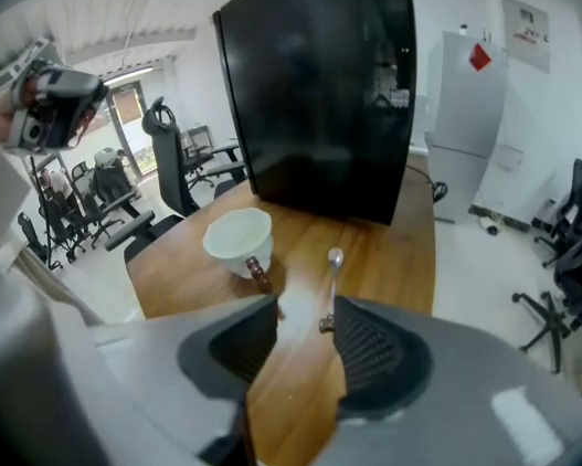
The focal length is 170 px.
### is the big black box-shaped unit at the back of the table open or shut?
It looks shut.

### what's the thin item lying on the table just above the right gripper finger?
It's a metal spoon.

### What is the depth value of the cup @ x=239, y=239? Give it in centimeters.
Approximately 28.9 cm.

### How far away does the spoon @ x=335, y=256 sit from the point where this was shot? Give it in centimeters.
Approximately 27.7 cm.

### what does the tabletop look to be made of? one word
Wood

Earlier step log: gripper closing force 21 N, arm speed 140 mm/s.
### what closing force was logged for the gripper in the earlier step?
21 N

